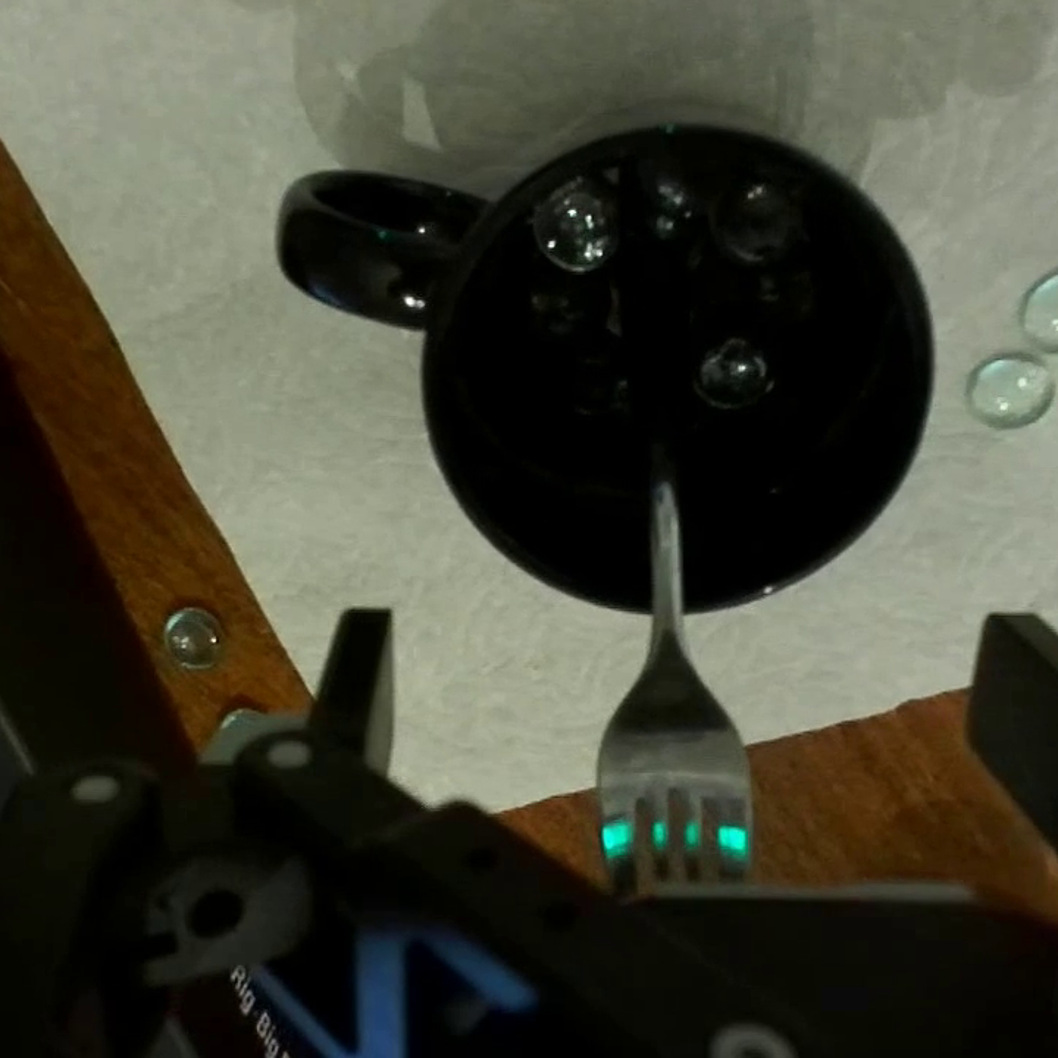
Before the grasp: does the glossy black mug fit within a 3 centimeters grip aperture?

No

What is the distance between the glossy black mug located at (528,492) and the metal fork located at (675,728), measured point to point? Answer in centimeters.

5.2 centimeters

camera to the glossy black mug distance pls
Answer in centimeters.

19.9 centimeters

